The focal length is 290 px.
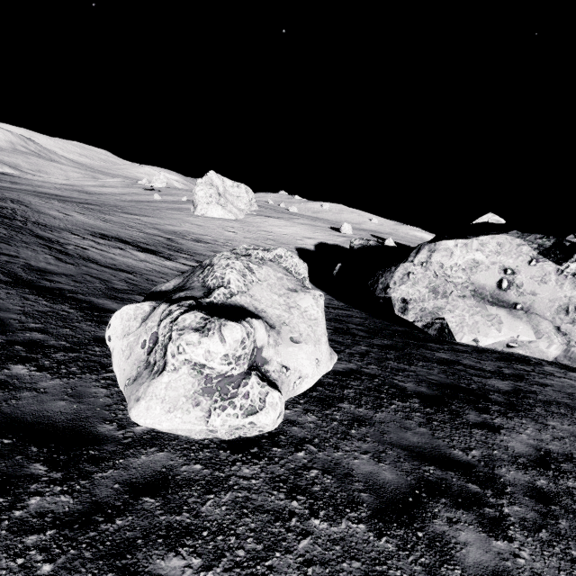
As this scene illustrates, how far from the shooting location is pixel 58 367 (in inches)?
194

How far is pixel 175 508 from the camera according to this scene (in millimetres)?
3027

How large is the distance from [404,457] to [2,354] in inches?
274

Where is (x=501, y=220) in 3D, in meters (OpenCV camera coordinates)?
(22.38, -7.02, 30.16)

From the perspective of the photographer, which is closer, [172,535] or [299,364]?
[172,535]

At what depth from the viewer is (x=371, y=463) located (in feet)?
14.6

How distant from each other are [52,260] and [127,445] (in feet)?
38.4

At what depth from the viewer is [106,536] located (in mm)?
2602

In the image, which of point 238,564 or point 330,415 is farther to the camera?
point 330,415

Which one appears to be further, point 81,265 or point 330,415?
point 81,265

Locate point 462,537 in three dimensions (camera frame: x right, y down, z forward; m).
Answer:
(2.12, 3.05, 3.51)

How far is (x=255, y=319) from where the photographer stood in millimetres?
4305

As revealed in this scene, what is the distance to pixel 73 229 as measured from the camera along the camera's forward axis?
20.0 meters

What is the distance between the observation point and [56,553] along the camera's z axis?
7.85 feet

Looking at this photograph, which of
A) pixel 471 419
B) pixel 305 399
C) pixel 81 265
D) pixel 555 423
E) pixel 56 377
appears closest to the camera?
pixel 56 377

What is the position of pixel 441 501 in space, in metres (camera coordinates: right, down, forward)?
(2.14, 2.98, 4.01)

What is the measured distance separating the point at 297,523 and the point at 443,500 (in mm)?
2257

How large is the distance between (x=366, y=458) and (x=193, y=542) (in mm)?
2824

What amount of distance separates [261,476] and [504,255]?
1372cm

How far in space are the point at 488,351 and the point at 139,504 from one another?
50.4 ft

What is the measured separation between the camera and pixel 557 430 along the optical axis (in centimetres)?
704

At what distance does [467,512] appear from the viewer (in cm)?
392

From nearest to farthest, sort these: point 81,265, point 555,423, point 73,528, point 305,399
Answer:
point 73,528 → point 305,399 → point 555,423 → point 81,265
